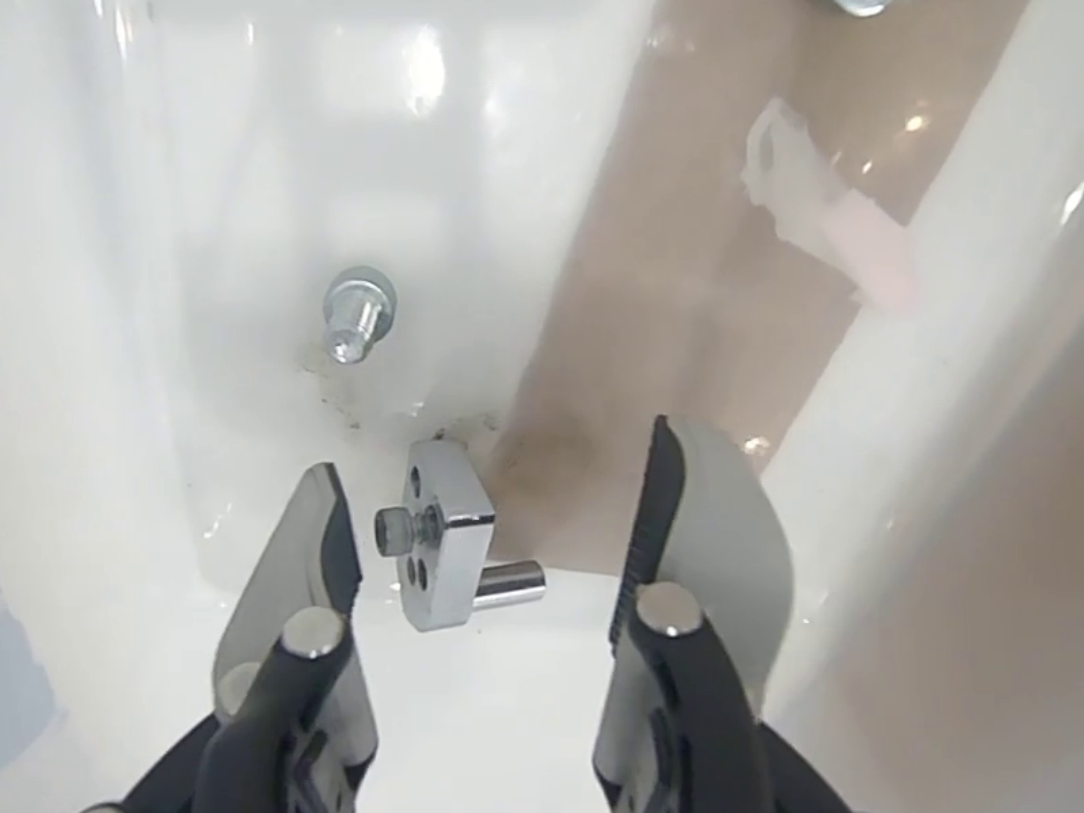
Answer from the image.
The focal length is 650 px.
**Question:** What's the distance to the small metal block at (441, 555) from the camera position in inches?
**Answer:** 5.0 inches

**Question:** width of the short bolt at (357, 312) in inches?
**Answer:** 0.5 inches

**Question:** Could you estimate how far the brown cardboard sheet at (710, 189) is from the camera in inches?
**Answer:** 4.6 inches

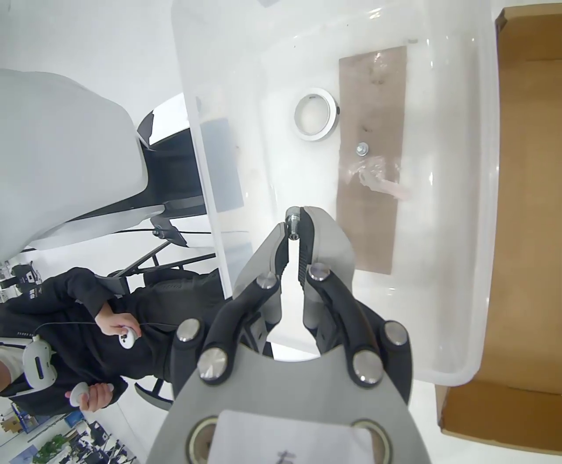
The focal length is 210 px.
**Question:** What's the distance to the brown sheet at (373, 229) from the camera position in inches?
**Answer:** 8.9 inches

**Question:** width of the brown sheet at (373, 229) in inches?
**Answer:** 2.2 inches

